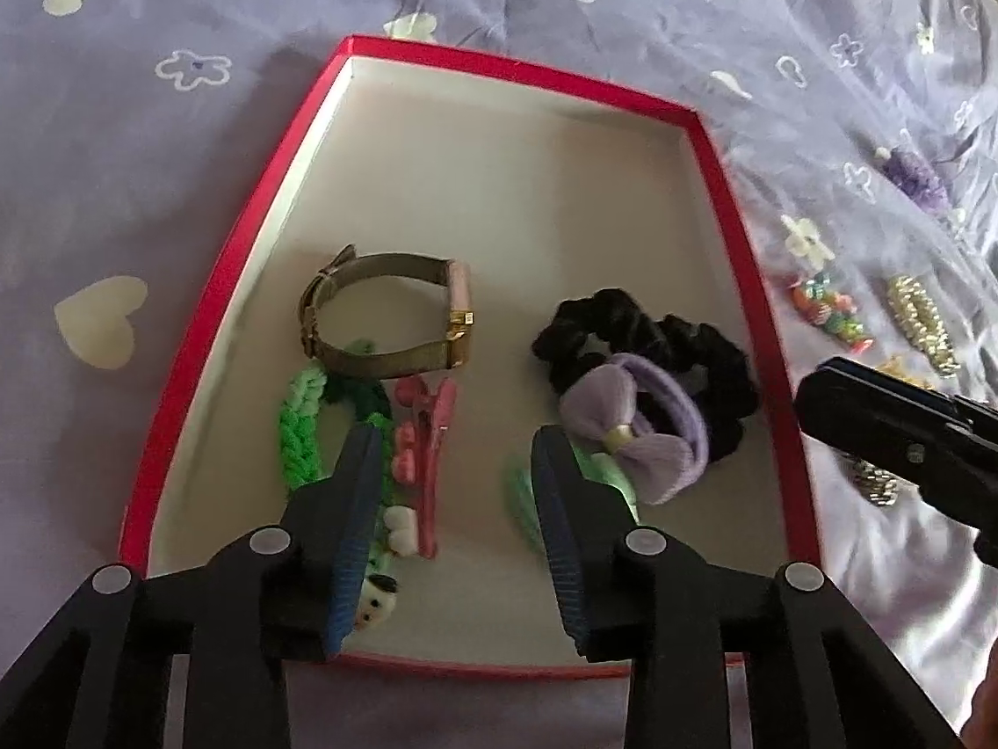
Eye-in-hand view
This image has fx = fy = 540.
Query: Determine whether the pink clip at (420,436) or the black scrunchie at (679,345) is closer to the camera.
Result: The pink clip sits closer.
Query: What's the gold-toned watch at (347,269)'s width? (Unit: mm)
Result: Probably around 62 millimetres.
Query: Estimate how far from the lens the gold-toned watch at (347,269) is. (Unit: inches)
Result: The depth is 7.9 inches.
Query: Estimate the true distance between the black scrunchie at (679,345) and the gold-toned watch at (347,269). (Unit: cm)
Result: Best guess: 12.9 centimetres.
